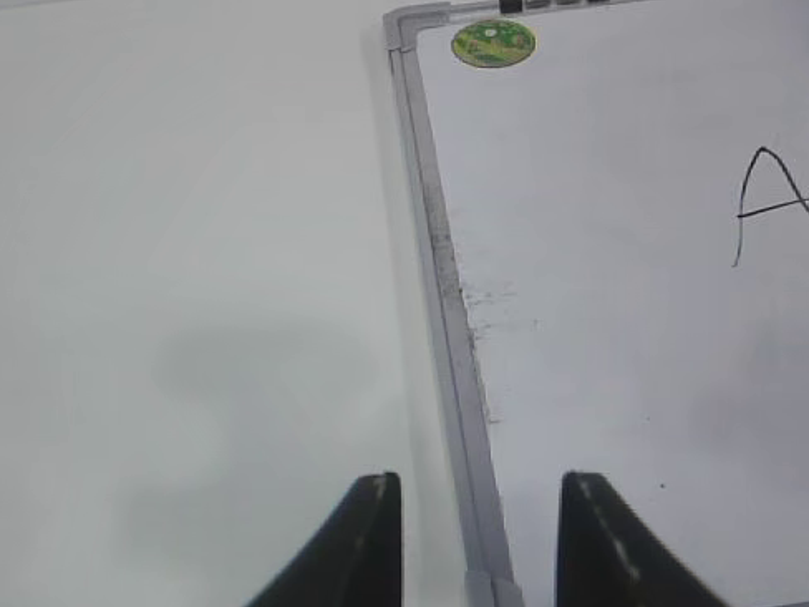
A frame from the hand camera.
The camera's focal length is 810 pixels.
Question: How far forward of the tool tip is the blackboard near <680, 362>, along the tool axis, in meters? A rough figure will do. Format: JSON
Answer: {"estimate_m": 0.24}

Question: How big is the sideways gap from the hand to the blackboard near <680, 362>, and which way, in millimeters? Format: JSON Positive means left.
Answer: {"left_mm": -95}

